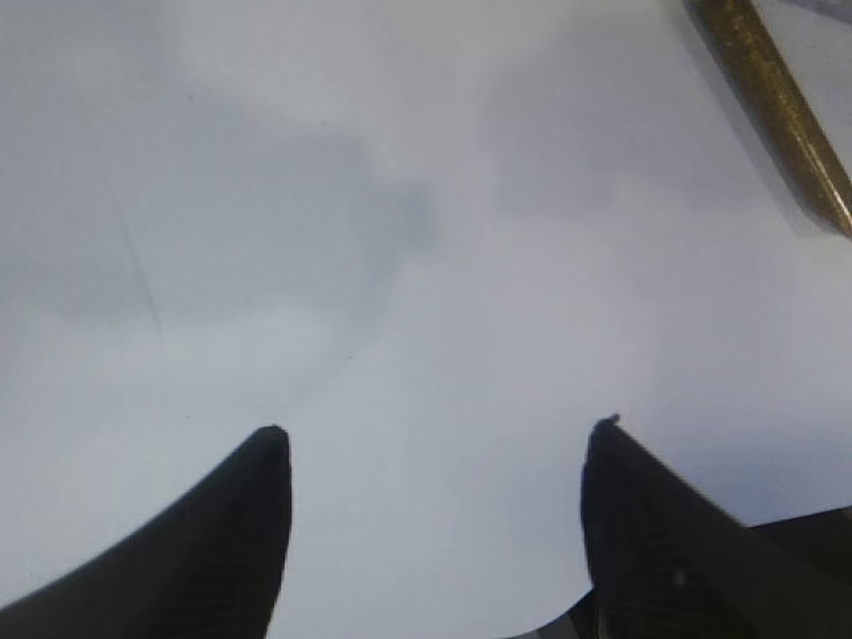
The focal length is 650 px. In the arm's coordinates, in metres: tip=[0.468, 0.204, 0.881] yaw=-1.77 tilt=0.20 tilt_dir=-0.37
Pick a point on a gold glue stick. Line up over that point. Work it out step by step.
Gold glue stick: pixel (779, 115)
Where the gripper would land: (423, 338)
Offset right in the image ≈ 0.112 m
Offset up in the image ≈ 0.076 m
Image right, in the arm's axes = (cos(yaw), sin(yaw)) = (cos(-1.77), sin(-1.77)) = (-0.198, -0.980)
Image up, in the arm's axes = (-sin(yaw), cos(yaw)) = (0.980, -0.198)
Move = offset right × image right + offset up × image up = 0.112 × (-0.198, -0.980) + 0.076 × (0.980, -0.198) = (0.052, -0.125) m
New position = tip + move = (0.468, 0.204) + (0.052, -0.125) = (0.520, 0.079) m
Distance to move = √(0.052² + (-0.125)²) = 0.135 m
Lined up already (within 0.02 m)? 0.135 ≥ 0.02, so no
